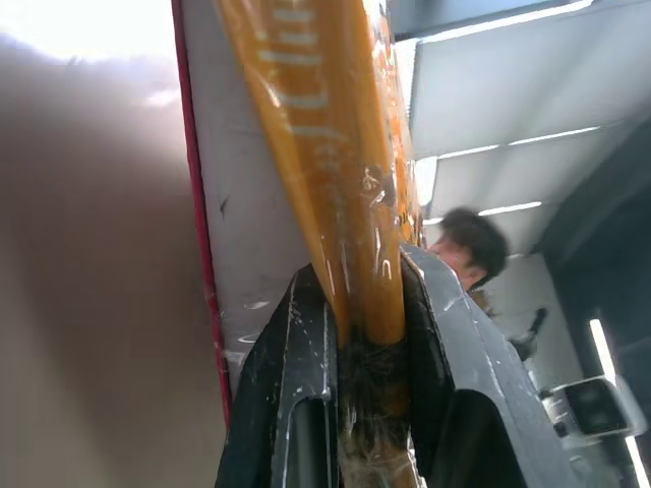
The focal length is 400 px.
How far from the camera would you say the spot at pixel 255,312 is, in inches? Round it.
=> Approx. 4 in.
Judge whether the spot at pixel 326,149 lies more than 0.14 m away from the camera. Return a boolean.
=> False
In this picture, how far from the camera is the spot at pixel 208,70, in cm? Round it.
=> Approx. 8 cm.
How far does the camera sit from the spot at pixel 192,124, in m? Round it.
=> Approx. 0.09 m.
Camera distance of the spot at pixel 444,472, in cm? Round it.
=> Approx. 6 cm.
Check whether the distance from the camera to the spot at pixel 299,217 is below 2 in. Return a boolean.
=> False
